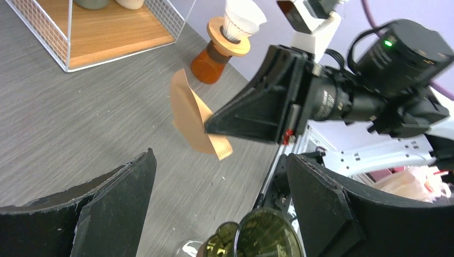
Question: Distance of the brown paper coffee filter near 191,111 from the gripper fingertips (centimeters)? Leave out the unit.
Answer: 11.4

Question: What advance is still needed to bring the fingertips level with the white filter near 244,17 (centimeters)? Leave out the unit.
Answer: 41.0

Question: Would lining up on the white filter near 244,17 mean heading right?
Answer: Yes

